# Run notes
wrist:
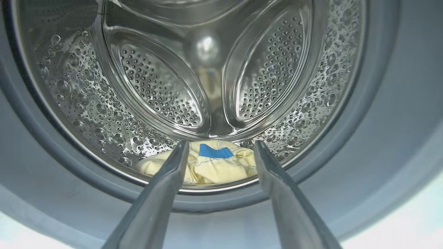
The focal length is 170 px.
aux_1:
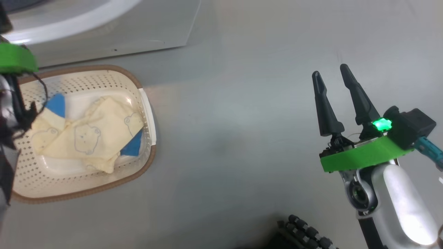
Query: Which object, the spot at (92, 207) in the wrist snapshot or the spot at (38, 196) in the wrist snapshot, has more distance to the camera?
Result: the spot at (92, 207) in the wrist snapshot
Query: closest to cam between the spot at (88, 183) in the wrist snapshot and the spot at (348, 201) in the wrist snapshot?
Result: the spot at (348, 201) in the wrist snapshot
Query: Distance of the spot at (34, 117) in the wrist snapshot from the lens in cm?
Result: ~15.2 cm
